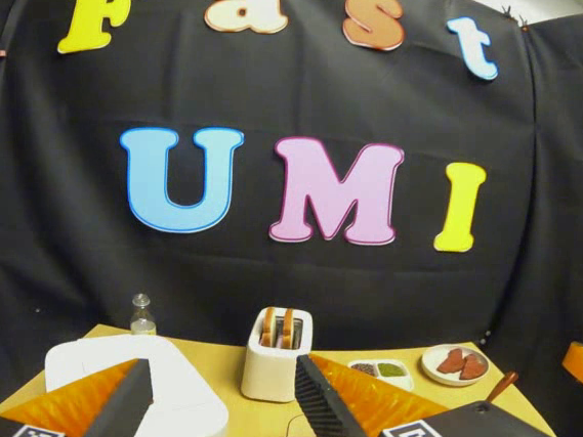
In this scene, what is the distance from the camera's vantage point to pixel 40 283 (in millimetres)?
742

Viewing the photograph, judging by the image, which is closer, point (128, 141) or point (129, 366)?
point (129, 366)

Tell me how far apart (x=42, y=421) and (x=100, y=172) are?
84.4cm

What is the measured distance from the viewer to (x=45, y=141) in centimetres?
69.0

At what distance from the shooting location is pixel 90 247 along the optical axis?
2.449 feet

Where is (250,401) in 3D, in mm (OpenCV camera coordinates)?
(-61, 430, 578)

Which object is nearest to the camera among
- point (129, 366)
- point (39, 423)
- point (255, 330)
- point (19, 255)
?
point (39, 423)

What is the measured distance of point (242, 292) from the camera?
0.83 meters

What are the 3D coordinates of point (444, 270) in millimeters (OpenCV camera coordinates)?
(438, 162, 846)

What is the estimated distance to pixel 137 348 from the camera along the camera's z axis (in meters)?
0.48

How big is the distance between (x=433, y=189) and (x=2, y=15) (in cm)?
150.2

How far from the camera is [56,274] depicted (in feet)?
2.50

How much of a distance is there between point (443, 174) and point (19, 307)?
132.9 cm

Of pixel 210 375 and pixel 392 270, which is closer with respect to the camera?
pixel 210 375

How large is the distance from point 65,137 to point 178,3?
1.847ft

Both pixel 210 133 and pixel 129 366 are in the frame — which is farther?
pixel 210 133

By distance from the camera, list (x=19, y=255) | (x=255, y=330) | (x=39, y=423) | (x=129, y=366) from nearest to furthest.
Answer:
(x=39, y=423)
(x=129, y=366)
(x=255, y=330)
(x=19, y=255)

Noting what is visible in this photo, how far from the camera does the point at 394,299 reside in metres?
0.85

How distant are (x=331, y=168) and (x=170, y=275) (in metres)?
0.52

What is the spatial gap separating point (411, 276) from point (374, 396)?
800 millimetres

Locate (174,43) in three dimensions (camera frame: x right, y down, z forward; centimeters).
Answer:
(-28.9, -54.8, 73.4)

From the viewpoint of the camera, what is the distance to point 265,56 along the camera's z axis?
0.77m

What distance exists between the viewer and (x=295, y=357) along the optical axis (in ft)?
1.85
